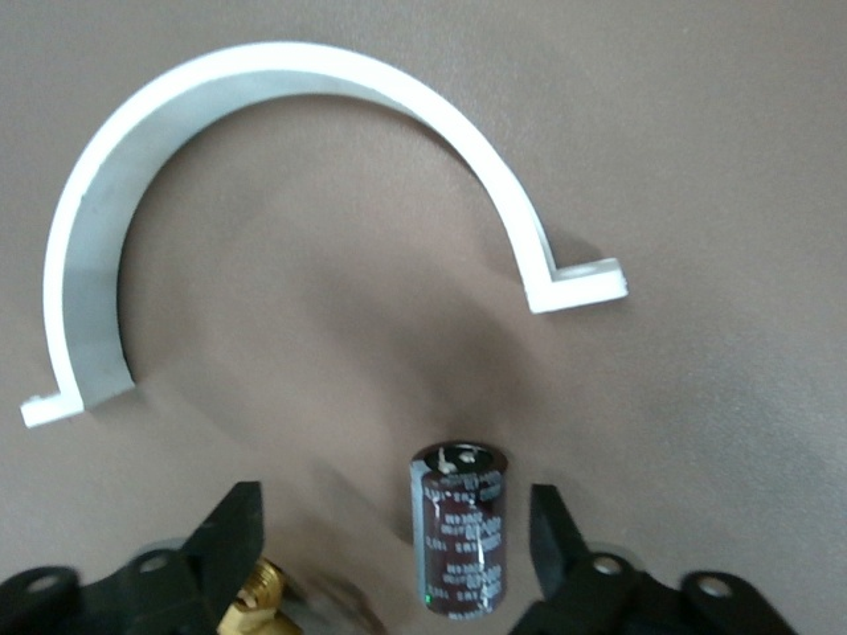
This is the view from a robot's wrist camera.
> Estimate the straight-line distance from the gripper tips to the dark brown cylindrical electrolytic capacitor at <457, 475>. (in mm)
29 mm
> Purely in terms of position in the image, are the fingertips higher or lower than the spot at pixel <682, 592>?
higher
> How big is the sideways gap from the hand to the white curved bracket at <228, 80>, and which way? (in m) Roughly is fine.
0.05 m left
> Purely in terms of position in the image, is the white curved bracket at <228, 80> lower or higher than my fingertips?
higher
